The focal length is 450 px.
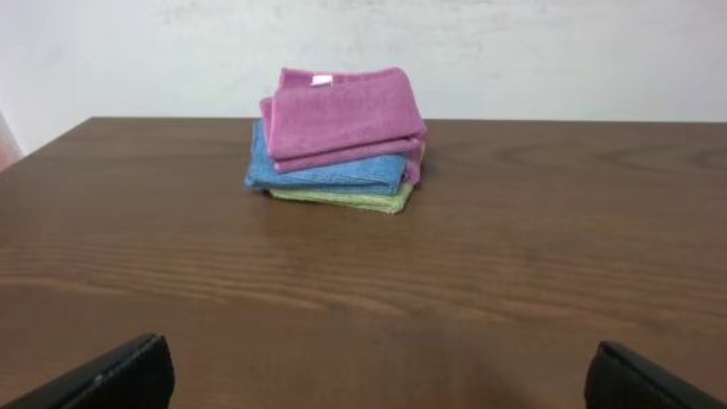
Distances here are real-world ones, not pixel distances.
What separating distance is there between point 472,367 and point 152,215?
0.34 meters

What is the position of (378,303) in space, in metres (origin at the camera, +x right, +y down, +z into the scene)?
(0.012, 0.073, 0.335)

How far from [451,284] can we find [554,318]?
0.08 meters

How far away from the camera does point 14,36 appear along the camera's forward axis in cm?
69.4

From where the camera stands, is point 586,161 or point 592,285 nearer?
point 592,285

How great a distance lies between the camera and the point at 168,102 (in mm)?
707

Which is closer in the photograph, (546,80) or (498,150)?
(498,150)

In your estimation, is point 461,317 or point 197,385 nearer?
point 197,385

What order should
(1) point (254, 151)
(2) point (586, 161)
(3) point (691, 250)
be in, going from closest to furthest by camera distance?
(3) point (691, 250) < (1) point (254, 151) < (2) point (586, 161)

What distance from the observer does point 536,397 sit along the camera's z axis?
0.26 m

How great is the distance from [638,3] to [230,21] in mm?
518

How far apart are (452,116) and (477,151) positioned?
12.5 cm

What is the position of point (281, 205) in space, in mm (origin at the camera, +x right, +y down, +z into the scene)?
(-82, 1, 458)

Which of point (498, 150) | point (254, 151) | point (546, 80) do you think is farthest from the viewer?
point (546, 80)

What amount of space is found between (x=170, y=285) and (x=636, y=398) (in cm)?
36.0

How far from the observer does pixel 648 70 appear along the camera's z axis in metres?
0.56

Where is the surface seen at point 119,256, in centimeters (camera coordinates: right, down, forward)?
(-21.8, 4.6, 41.0)

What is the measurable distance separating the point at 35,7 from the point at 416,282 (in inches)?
27.47

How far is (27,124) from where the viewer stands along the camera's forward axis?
777 mm

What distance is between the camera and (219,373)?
295 millimetres

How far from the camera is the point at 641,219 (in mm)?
396

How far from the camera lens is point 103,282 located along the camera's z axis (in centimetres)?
38.2

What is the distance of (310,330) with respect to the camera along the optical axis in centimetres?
32.0
